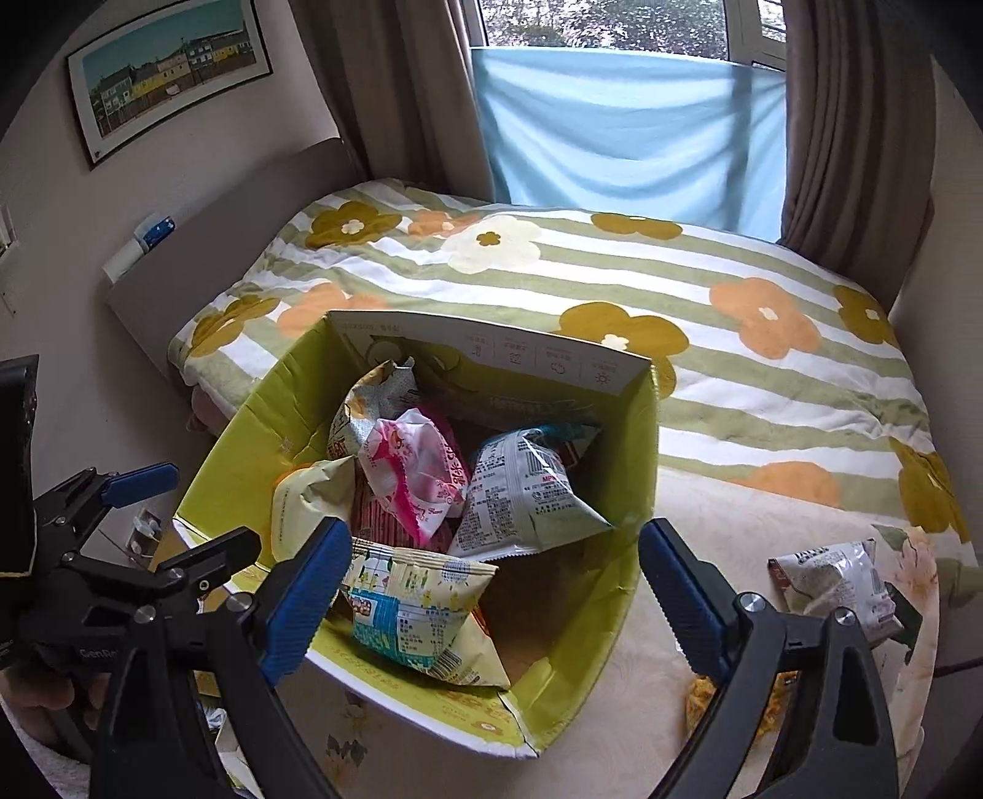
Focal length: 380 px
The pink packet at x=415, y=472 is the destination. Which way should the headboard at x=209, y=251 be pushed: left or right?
right
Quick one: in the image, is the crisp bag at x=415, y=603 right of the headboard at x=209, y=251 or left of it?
right
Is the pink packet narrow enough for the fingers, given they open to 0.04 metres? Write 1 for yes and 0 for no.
0
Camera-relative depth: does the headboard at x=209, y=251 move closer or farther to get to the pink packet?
closer
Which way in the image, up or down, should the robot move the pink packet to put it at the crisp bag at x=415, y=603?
down
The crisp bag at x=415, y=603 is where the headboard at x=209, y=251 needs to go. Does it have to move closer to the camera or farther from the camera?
closer
